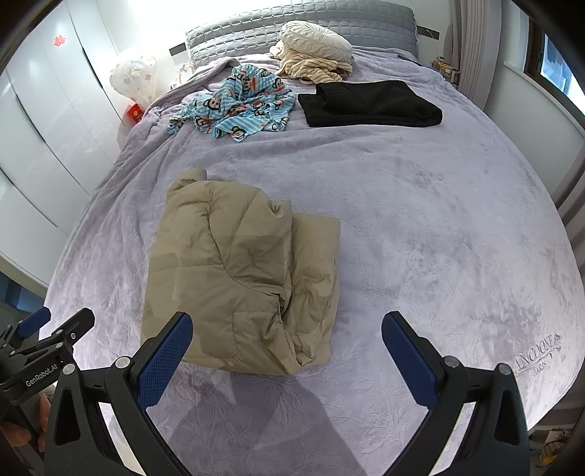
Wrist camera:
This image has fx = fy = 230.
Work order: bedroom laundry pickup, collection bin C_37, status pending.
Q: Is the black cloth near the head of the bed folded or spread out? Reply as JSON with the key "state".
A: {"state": "folded"}
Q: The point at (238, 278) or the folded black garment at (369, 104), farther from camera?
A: folded black garment
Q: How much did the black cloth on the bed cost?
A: The photo can't tell us what the black cloth cost.
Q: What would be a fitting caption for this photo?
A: A robot's-eye view of a bed with a few pieces of fabric waiting to be sorted.
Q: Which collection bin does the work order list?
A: The work order lists collection bin C_37.
